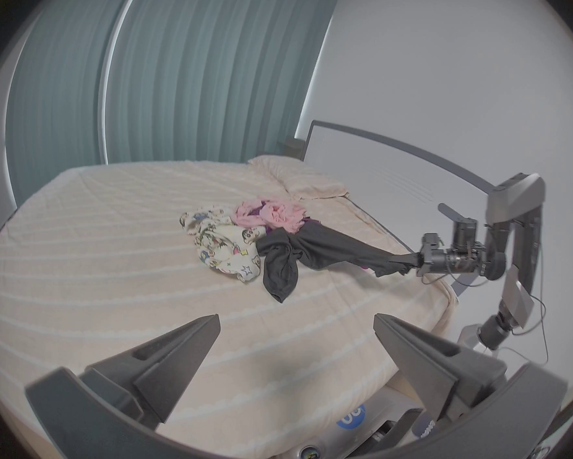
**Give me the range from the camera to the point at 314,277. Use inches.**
18.0 inches

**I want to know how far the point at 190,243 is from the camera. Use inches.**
17.8 inches

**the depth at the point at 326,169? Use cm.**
117.5 centimeters

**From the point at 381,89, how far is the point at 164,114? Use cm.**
158.5 centimeters

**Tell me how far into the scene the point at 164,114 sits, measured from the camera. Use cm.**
103.9 centimeters

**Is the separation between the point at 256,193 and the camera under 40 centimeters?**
no

